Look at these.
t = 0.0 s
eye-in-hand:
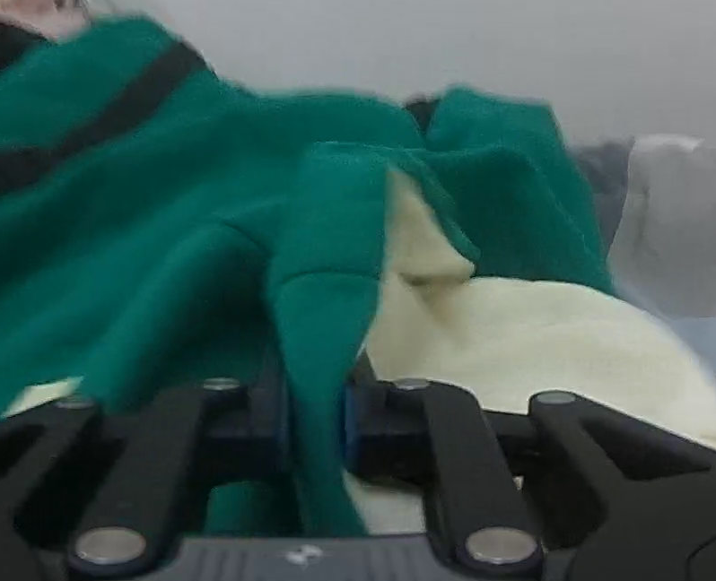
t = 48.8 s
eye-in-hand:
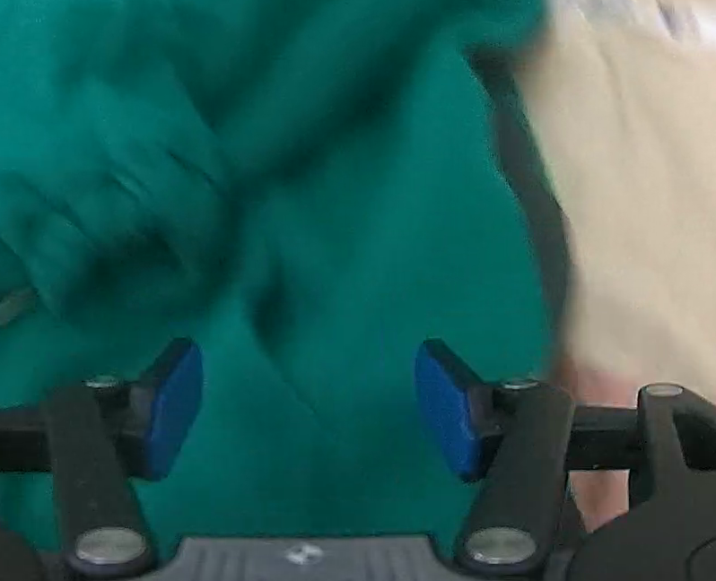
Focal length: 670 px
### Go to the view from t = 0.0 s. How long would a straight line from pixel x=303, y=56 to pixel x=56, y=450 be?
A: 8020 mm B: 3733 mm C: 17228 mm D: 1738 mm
D

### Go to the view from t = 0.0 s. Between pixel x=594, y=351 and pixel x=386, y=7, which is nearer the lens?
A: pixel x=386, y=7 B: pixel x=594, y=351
B

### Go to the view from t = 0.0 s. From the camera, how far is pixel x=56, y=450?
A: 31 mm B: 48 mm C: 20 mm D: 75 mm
D

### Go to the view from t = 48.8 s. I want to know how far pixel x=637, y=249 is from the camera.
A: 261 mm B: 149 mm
A

